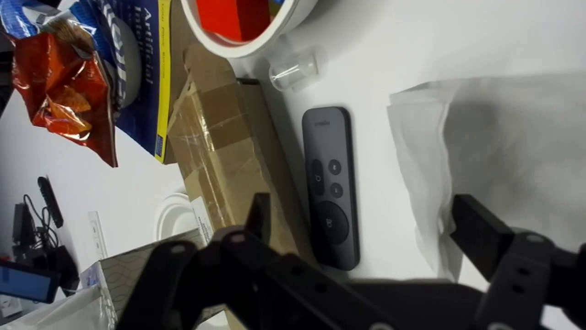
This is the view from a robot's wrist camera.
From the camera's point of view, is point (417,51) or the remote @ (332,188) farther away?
The remote @ (332,188).

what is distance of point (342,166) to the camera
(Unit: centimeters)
~27.7 cm.

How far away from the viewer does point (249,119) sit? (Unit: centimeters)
~28.4 cm.

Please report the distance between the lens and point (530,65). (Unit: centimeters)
~18.6 cm.

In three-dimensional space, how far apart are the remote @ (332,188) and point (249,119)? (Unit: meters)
~0.091 m.

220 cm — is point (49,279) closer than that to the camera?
Yes.

